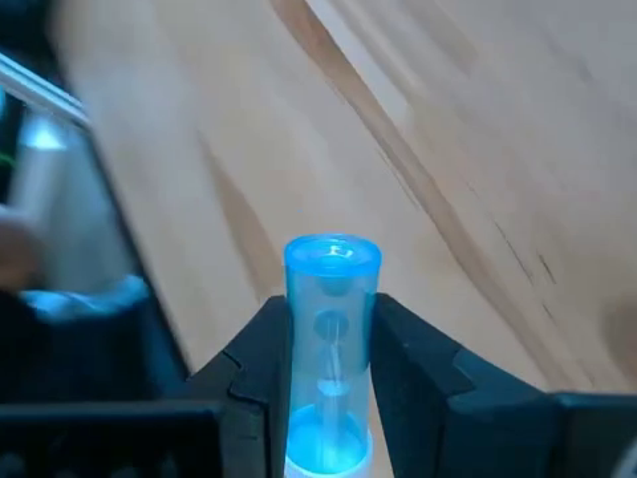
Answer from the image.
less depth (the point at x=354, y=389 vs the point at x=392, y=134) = The point at x=354, y=389.
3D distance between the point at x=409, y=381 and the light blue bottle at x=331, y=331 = 0.024 meters.
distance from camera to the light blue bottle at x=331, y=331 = 0.093 meters.
